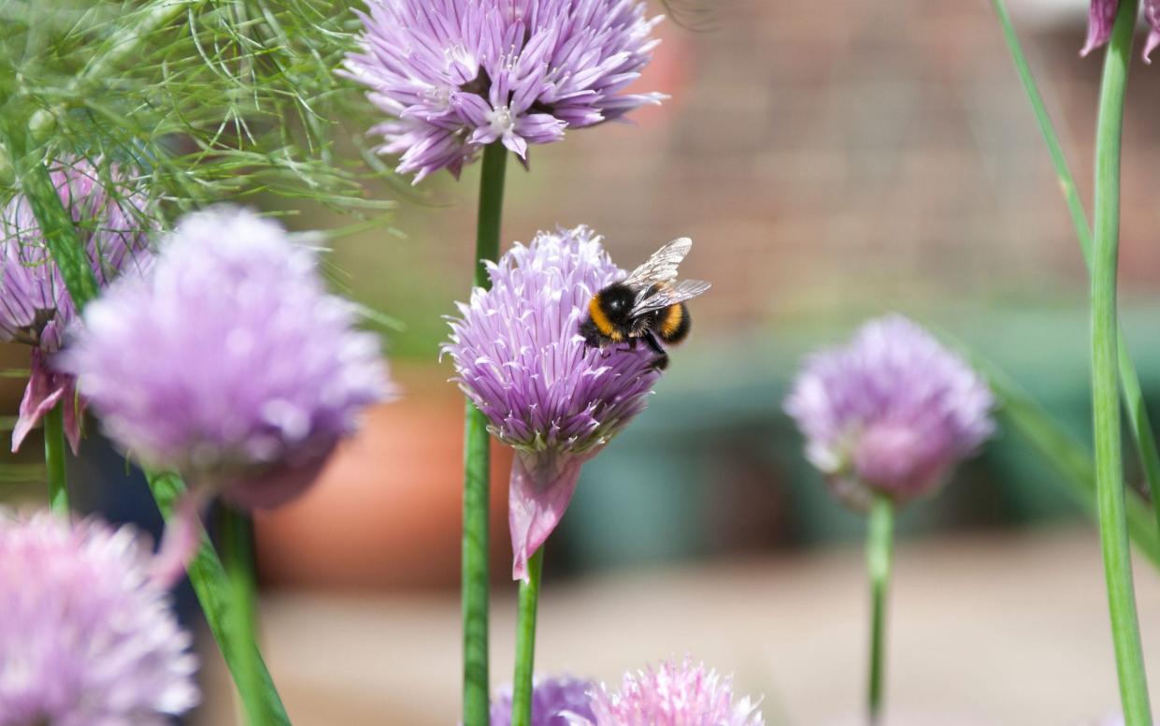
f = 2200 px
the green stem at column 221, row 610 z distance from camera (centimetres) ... 25.7
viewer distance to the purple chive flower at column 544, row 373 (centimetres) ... 26.2
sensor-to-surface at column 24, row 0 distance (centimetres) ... 29.5
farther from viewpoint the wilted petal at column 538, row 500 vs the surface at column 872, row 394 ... surface at column 872, row 394
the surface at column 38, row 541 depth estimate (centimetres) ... 22.6
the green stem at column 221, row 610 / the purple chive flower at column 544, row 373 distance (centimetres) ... 4.7
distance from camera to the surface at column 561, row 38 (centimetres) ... 28.2
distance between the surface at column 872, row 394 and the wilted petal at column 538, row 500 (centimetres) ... 14.5
